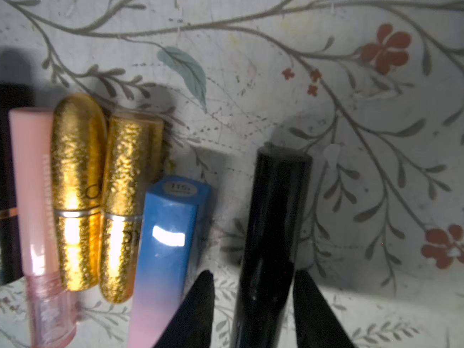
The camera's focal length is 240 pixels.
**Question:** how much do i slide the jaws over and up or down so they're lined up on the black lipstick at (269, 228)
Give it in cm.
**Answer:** 0.4 to the right / 2.8 up

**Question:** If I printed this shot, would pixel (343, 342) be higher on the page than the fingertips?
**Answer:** no

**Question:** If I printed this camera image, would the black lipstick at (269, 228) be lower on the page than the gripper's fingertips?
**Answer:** no

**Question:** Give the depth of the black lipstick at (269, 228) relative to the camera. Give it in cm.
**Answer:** 8.2

